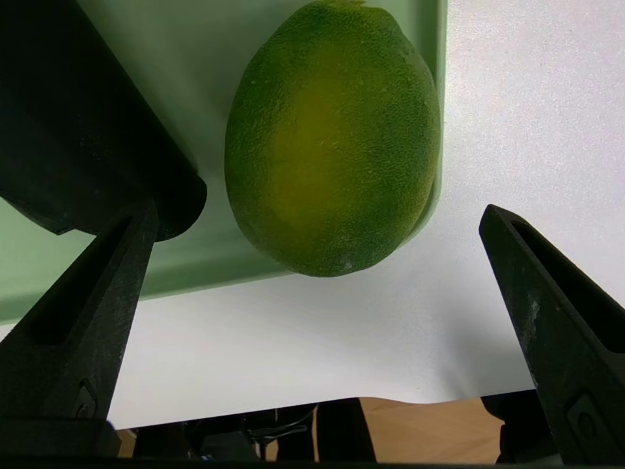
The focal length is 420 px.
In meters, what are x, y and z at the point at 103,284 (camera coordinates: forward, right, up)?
(0.083, -0.042, -0.010)

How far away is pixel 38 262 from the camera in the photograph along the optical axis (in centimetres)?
19.3

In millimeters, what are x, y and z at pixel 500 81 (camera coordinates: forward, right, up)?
(163, 70, 57)

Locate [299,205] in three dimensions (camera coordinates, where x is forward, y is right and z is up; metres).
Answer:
(0.113, -0.004, 0.008)

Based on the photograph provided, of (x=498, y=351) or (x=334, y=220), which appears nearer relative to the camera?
(x=334, y=220)

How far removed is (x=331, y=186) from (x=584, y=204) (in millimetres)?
150

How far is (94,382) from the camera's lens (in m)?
0.08

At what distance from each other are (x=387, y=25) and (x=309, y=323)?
0.544ft

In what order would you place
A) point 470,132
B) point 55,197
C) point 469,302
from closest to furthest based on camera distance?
point 55,197 → point 470,132 → point 469,302

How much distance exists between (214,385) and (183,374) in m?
0.02

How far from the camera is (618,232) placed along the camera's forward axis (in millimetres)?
214

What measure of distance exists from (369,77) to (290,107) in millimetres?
20

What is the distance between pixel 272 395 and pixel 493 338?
0.14m

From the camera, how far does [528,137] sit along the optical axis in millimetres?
178

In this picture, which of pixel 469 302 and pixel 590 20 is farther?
pixel 469 302

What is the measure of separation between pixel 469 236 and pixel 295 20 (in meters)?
0.14

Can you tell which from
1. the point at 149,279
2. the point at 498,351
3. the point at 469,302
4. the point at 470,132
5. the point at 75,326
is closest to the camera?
the point at 75,326

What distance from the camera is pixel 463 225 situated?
20.3 cm

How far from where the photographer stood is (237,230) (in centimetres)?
19.2

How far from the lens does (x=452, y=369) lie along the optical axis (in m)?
0.28

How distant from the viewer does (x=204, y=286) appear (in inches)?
7.83

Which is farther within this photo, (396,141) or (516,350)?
(516,350)

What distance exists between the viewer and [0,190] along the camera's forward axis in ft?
0.46
